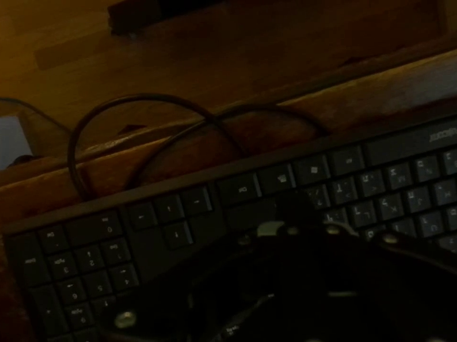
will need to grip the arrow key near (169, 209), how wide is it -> approx. 17 mm
